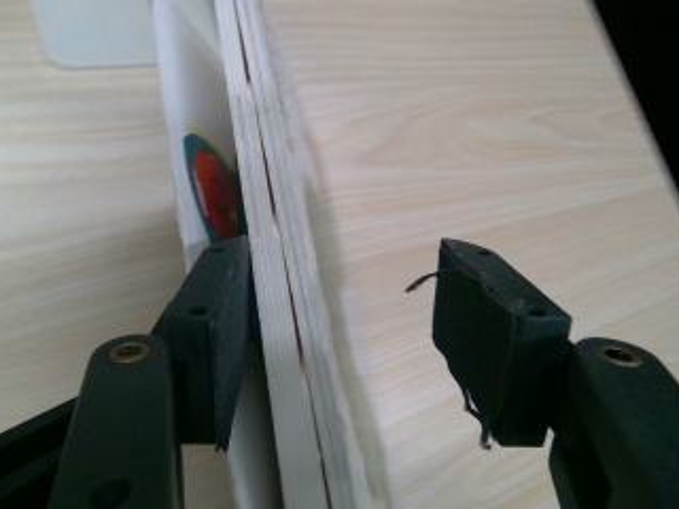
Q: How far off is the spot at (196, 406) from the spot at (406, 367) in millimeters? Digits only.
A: 171
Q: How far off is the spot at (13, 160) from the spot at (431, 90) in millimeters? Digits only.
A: 236
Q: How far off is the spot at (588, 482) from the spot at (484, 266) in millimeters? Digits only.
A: 40
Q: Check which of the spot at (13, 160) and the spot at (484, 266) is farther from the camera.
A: spot at (13, 160)
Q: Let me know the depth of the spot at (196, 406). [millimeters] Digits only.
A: 75
